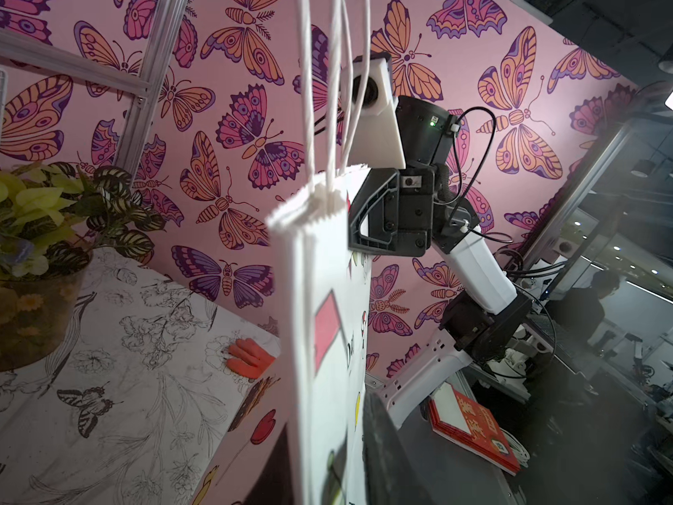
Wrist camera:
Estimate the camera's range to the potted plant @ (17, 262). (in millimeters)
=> 371 millimeters
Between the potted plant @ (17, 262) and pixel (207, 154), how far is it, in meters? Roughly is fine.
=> 0.43 meters
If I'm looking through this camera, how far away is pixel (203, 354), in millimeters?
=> 631 millimeters
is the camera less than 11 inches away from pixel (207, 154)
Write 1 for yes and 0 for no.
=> 0
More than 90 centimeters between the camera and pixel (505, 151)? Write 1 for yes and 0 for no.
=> 0
